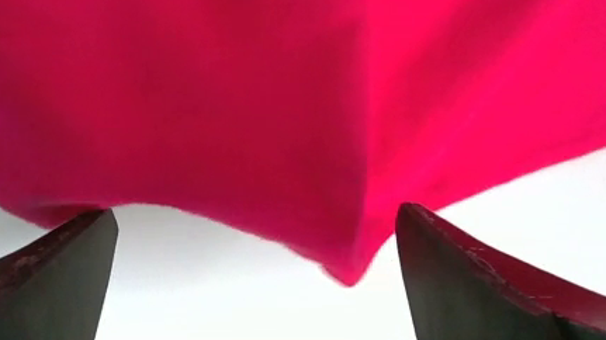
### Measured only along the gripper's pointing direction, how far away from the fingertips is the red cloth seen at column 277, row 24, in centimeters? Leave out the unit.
4

